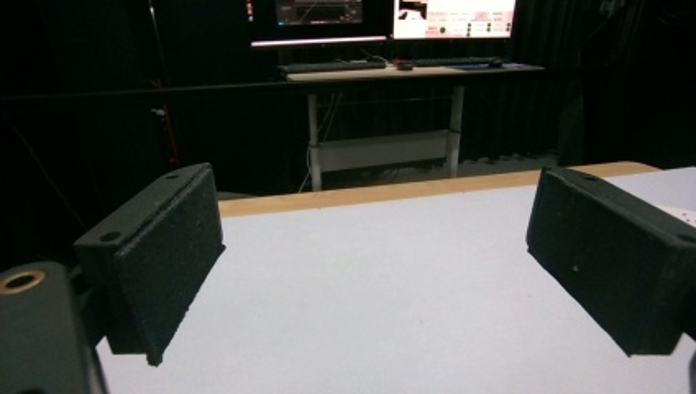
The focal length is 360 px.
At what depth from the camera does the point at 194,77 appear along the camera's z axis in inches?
73.13

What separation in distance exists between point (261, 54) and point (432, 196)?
1.432 m

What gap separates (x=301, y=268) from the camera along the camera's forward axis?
13.71 inches

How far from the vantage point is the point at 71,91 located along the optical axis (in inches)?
47.84

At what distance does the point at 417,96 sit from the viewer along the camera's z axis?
7.574ft

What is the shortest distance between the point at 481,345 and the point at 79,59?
149.4 centimetres

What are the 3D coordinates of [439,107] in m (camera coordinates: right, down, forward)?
(0.602, -0.597, 2.363)

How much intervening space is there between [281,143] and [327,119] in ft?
1.222

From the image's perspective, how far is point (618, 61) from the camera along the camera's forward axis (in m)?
1.168

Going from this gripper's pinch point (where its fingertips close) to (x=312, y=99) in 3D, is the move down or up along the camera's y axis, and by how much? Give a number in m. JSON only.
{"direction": "up", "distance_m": 0.414}

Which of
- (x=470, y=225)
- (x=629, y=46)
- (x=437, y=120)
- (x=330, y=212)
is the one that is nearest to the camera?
(x=470, y=225)

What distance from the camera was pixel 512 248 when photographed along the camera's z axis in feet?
1.209

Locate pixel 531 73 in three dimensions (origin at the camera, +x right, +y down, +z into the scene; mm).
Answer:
(643, -438, 1246)

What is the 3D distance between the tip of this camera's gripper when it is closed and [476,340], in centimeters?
19.7

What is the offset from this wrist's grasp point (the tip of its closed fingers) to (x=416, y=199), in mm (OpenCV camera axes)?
(83, 1, 379)

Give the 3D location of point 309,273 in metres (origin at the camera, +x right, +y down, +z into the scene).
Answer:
(-0.037, 0.072, 0.340)

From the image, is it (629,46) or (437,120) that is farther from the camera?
(437,120)

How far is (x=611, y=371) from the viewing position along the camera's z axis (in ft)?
0.756

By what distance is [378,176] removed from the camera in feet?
7.774

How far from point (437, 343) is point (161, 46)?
2041 millimetres

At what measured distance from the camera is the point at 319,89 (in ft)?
3.681

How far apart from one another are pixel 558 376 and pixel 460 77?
1.141 meters

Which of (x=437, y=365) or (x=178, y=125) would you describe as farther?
(x=178, y=125)

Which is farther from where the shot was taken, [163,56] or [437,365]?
[163,56]

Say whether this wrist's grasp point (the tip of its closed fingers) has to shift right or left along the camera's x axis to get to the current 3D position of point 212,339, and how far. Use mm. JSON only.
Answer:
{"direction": "left", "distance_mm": 112}

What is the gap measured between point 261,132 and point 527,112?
6.294ft

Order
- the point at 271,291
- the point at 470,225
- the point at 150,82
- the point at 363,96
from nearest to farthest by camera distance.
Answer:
1. the point at 271,291
2. the point at 470,225
3. the point at 150,82
4. the point at 363,96
